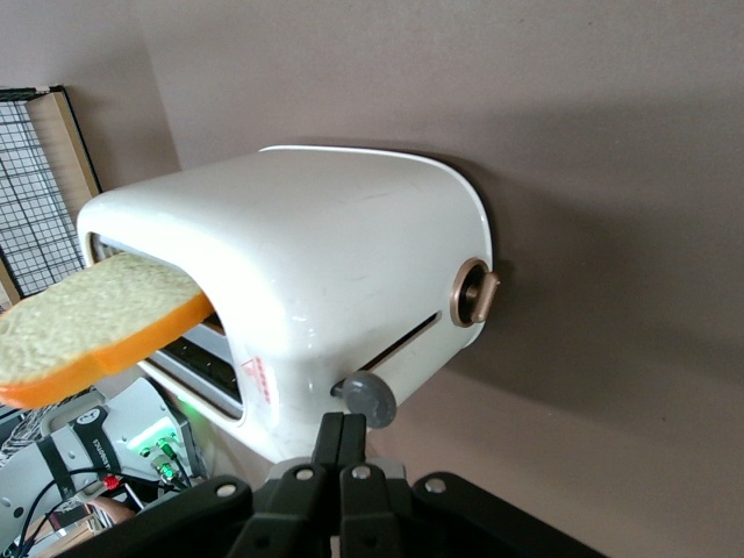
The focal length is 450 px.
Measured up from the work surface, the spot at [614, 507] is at 0.0 cm.
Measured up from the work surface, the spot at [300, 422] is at 16.0 cm.
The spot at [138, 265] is 15.3 cm above the work surface.
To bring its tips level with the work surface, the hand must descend 16.5 cm.
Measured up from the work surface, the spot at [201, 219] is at 14.9 cm.
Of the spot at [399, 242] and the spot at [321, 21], the spot at [321, 21] is lower.
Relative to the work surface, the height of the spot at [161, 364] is 15.7 cm.
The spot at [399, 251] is 9.2 cm above the work surface.
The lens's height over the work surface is 24.5 cm.
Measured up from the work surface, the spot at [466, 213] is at 3.2 cm.
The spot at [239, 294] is 16.1 cm above the work surface.
